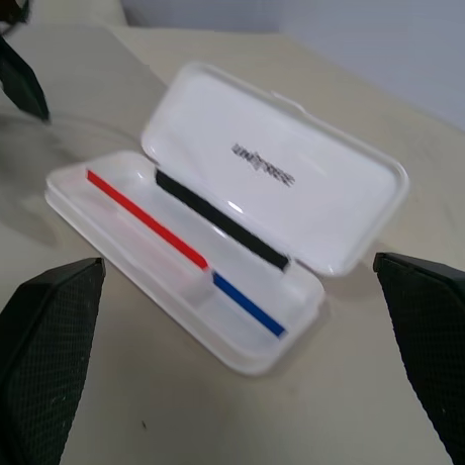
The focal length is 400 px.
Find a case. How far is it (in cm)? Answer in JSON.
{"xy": [247, 199], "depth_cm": 28.4}
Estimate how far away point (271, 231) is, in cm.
27.4
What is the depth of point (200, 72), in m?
0.31
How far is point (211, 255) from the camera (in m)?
0.28
